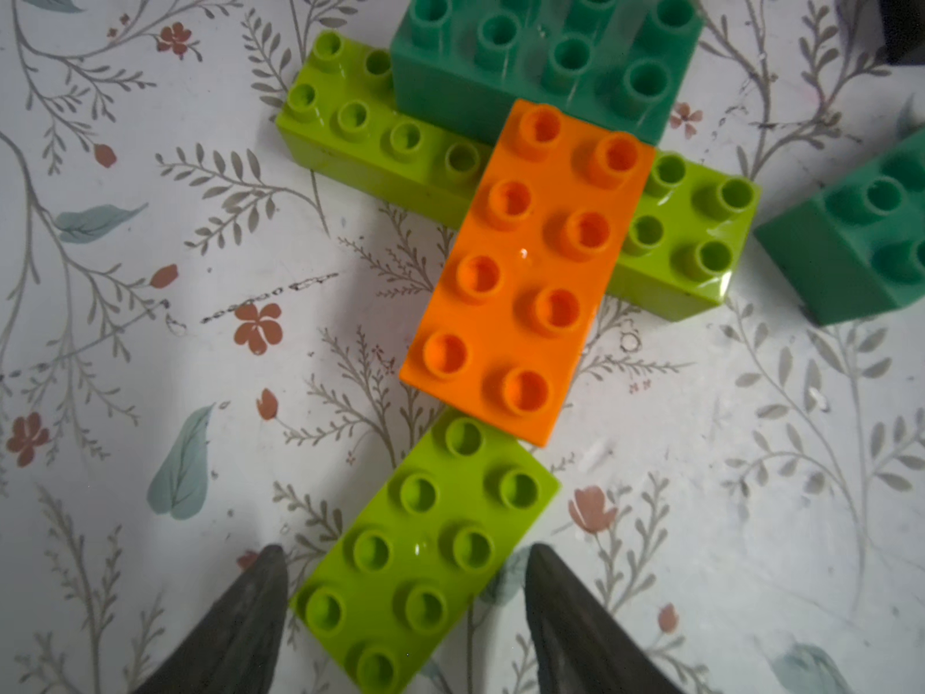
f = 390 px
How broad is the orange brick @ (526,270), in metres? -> 0.032m wide.
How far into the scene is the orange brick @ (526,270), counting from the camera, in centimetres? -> Roughly 8.2cm.
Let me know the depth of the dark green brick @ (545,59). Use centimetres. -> About 9.0cm from the camera.
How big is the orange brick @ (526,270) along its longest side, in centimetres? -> About 6.4cm, I think.
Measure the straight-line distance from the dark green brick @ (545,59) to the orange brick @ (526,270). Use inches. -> Around 1.9in, point to point.
